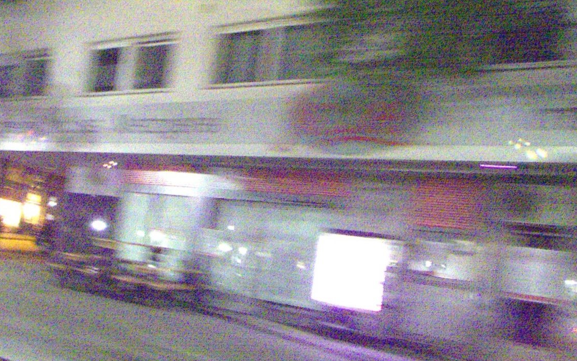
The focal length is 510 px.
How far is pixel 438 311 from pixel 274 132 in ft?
14.7

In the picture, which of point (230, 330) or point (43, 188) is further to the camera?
point (43, 188)

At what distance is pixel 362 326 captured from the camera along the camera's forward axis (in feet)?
29.0

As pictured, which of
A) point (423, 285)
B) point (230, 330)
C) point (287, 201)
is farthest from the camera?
point (287, 201)

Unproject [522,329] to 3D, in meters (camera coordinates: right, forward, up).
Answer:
(3.81, 8.57, -2.36)

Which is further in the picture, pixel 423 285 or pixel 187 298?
pixel 187 298

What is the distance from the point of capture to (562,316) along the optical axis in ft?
27.9

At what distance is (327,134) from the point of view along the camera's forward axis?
9.74 meters

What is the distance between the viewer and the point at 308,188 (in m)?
10.9

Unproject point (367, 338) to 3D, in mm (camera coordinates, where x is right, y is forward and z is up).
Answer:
(1374, 8797, -2643)

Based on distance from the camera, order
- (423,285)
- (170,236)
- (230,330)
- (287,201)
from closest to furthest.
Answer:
1. (230,330)
2. (423,285)
3. (287,201)
4. (170,236)

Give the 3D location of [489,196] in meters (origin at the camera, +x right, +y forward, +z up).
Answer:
(3.49, 9.33, -0.29)

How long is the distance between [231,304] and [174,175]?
3434 mm

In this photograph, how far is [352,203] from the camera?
1035cm

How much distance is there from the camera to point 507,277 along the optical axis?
8.78 metres

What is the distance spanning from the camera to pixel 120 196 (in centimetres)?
1298

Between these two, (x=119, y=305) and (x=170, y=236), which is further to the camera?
(x=170, y=236)

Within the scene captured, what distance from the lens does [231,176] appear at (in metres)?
11.7

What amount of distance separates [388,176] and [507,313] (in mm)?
3148

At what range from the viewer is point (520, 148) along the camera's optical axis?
27.5 feet

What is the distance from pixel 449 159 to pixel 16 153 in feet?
38.5

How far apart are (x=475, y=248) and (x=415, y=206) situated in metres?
1.27

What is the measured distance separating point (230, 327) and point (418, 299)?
11.6ft
